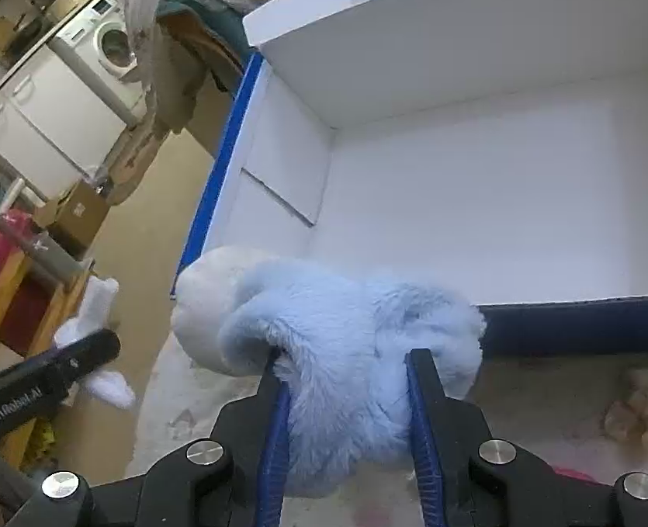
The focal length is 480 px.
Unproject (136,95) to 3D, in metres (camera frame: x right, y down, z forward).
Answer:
(-1.228, -1.066, 2.786)

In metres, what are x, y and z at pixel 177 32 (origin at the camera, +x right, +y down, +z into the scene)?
(-0.224, -0.341, 0.632)

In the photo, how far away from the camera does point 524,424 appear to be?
9.83 inches

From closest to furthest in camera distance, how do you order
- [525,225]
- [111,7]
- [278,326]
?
[278,326] → [525,225] → [111,7]

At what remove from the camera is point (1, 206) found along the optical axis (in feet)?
6.64

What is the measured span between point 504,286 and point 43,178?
8.573 ft

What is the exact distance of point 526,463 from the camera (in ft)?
0.24

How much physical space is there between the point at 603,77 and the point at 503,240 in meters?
0.16

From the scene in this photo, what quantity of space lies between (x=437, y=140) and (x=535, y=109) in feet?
0.29

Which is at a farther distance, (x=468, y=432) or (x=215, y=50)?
(x=215, y=50)

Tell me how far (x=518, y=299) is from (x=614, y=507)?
0.788 ft

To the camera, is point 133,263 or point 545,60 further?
point 133,263

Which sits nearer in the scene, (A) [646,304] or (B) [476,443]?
(B) [476,443]

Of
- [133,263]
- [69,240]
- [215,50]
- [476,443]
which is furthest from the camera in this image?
[69,240]

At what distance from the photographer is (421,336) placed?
0.13 m

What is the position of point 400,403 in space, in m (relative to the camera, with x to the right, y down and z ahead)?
(0.017, 0.033, 0.108)

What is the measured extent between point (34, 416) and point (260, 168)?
9.92 inches

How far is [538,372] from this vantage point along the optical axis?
263 mm

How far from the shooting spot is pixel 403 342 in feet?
0.41

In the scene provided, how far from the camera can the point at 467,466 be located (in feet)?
0.25

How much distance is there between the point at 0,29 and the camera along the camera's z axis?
2.38 metres

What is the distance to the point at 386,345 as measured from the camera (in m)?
0.12

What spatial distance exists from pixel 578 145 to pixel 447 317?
24.5cm
